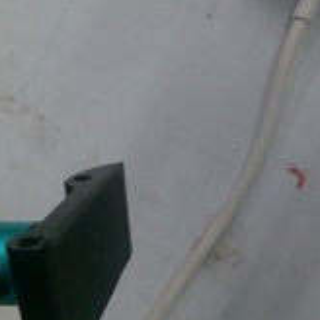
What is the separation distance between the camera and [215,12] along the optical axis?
21.9cm

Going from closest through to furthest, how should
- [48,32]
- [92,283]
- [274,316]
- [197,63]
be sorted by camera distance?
[92,283] < [274,316] < [197,63] < [48,32]

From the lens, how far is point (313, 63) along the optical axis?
0.654 feet

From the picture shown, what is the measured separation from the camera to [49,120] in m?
0.24

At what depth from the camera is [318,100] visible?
197 mm

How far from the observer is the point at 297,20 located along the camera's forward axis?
0.620 ft

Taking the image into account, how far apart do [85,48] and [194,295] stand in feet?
0.47

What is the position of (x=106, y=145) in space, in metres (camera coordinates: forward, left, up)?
(0.232, 0.027, 0.007)

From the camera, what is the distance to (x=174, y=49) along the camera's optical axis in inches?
8.82

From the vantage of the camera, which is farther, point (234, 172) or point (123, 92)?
point (123, 92)

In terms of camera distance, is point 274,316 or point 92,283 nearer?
point 92,283

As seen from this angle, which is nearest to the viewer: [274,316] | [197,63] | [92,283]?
[92,283]

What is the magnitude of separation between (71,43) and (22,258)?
187mm

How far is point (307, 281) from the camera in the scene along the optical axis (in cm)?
19.0

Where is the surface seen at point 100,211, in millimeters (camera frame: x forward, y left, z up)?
(96, 12, -11)

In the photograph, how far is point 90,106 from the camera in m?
0.24

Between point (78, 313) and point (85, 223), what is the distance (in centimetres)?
1.7

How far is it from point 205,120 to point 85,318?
5.68 inches

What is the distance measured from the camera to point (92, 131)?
235 mm

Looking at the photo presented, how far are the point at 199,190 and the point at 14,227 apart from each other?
0.434 feet

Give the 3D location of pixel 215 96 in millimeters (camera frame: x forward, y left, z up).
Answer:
(214, -29, 32)

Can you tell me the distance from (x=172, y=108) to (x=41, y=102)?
0.243 feet

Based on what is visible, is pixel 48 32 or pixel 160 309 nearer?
pixel 160 309
